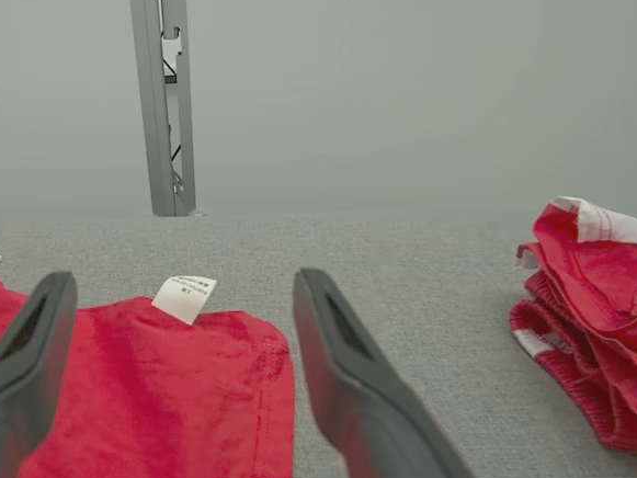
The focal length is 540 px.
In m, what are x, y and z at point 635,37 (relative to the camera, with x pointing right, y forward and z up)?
(0.386, 0.788, 0.252)

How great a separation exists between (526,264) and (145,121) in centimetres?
54.0

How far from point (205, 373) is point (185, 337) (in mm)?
24

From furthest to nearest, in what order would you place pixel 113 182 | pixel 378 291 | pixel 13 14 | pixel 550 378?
pixel 113 182, pixel 13 14, pixel 378 291, pixel 550 378

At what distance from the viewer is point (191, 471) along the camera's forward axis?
221mm

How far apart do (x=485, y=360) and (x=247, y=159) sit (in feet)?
1.73

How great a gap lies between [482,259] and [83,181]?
55.7 centimetres

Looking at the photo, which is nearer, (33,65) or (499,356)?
(499,356)

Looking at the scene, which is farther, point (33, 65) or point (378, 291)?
point (33, 65)

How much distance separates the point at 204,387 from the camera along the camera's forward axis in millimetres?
255

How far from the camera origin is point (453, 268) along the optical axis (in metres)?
0.42

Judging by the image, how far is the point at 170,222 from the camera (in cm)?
47.4

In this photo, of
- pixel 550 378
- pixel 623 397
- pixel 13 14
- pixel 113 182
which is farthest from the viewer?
pixel 113 182

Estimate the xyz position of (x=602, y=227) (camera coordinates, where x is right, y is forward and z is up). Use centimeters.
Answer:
(14.9, 33.9, 0.6)

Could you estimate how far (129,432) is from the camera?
0.780 ft

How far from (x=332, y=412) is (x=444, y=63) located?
2.427 ft

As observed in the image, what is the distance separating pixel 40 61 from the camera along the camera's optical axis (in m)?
0.67

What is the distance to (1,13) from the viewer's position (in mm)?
631

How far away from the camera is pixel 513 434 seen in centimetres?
28.0

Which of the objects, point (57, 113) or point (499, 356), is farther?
point (57, 113)

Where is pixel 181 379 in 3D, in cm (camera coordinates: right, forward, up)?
(-6.5, 25.4, -6.8)

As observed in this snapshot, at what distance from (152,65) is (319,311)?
68.8cm

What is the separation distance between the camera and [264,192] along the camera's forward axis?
809 millimetres
